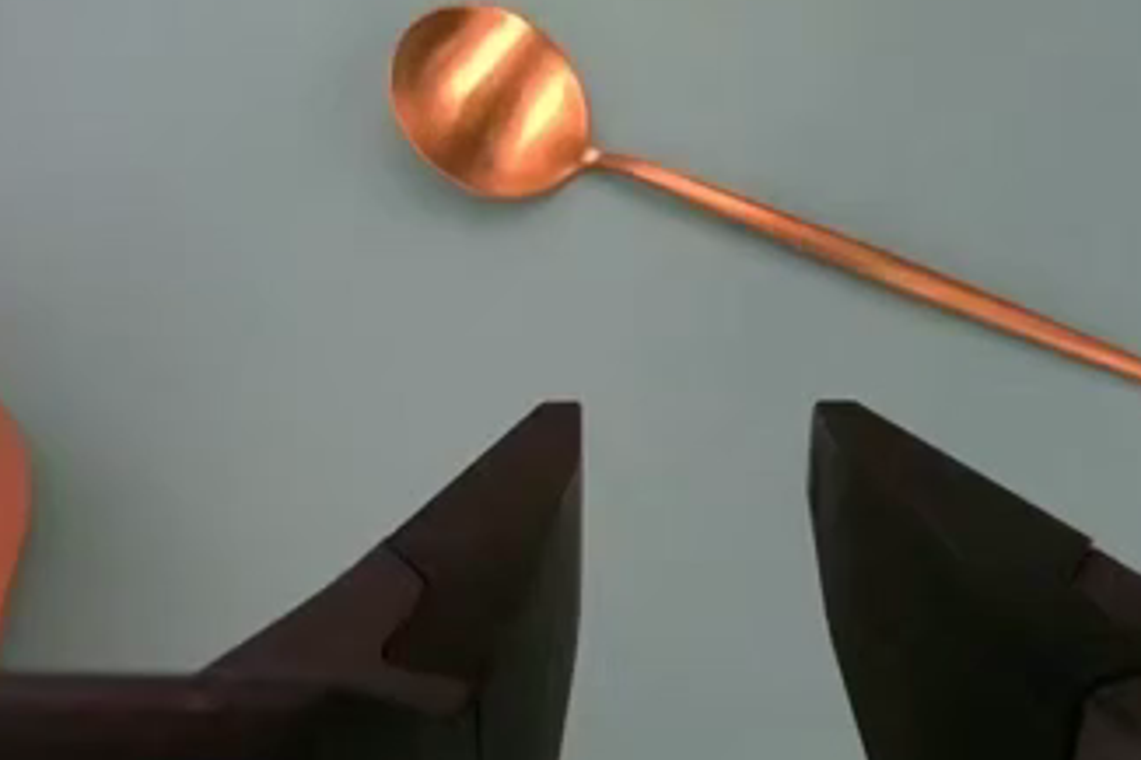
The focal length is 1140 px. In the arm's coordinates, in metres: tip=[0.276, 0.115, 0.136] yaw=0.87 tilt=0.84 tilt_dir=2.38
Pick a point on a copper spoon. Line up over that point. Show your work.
Copper spoon: pixel (495, 103)
Where the gripper would land: (591, 670)
Error right in the image ≈ -0.025 m
Error up in the image ≈ 0.123 m
Image right, in the arm's axes = (cos(yaw), sin(yaw)) = (cos(0.87), sin(0.87)) = (0.645, 0.764)
Image up, in the arm's axes = (-sin(yaw), cos(yaw)) = (-0.764, 0.645)
Move = error right × image right + error up × image up = -0.025 × (0.645, 0.764) + 0.123 × (-0.764, 0.645) = (-0.110, 0.060) m
New position = tip + move = (0.276, 0.115) + (-0.110, 0.060) = (0.166, 0.175) m
Distance to move = √((-0.110)² + 0.060²) = 0.125 m
Lined up to begin with (within 0.02 m)? 0.125 ≥ 0.02, so no
